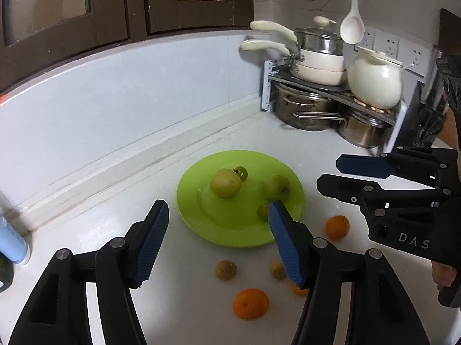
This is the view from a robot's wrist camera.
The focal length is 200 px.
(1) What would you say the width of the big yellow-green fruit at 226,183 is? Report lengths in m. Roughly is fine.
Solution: 0.05
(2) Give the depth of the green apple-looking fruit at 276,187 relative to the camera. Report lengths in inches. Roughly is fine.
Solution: 12
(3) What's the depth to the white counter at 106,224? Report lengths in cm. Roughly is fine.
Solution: 30
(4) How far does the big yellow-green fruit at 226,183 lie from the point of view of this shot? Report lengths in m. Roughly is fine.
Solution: 0.32
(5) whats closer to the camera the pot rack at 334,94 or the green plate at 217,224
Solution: green plate
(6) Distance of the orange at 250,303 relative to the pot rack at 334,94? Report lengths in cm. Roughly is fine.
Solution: 48
